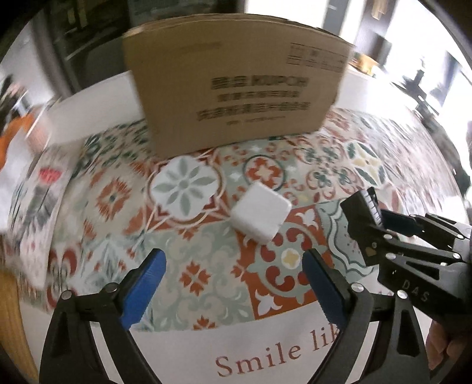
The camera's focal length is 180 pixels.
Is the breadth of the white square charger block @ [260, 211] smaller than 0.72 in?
no
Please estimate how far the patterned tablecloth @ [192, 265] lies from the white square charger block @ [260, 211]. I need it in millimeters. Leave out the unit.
79
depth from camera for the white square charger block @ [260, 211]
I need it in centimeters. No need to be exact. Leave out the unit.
15
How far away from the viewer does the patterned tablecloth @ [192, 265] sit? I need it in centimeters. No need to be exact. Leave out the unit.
16
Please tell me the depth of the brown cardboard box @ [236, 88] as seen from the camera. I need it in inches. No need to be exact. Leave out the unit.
6
